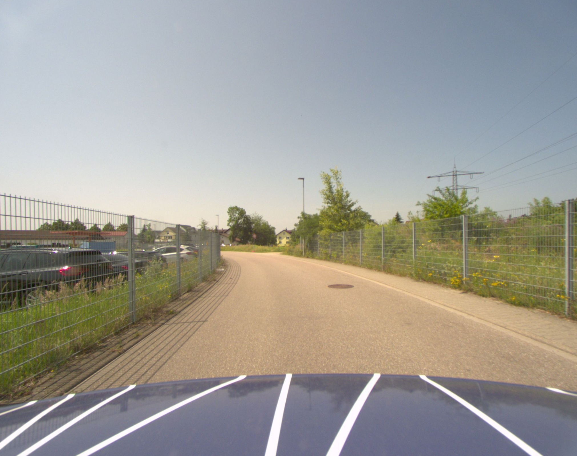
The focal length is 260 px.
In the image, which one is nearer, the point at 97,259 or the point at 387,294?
the point at 97,259

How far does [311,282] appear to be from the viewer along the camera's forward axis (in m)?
10.3

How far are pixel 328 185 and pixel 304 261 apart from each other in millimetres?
6310

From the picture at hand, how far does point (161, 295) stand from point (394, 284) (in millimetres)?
7406

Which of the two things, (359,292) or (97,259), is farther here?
(359,292)

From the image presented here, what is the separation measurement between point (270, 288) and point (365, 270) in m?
6.26

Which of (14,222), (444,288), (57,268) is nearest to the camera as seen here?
(14,222)

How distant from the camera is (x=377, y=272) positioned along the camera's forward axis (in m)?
12.3

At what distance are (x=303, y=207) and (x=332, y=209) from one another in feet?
16.3

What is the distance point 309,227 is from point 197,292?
15385 mm

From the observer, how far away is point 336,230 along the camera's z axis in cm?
1988

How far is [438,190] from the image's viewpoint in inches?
675

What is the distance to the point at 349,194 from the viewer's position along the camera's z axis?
2056cm

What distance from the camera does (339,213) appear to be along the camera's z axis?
64.4 feet

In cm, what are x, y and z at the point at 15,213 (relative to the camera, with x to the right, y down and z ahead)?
(-294, -16, 284)

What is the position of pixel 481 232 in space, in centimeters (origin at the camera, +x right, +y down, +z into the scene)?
(1318, 28, 1768)

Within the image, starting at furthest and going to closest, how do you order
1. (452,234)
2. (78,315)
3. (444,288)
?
(452,234) → (444,288) → (78,315)

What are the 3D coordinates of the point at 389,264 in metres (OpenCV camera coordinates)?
(4.48, 1.60, 11.35)

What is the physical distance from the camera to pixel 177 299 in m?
7.03

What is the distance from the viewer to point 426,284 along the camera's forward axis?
8.60 metres

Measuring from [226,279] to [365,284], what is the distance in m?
6.27

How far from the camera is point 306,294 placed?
8.15 m

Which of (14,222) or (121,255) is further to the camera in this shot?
(121,255)
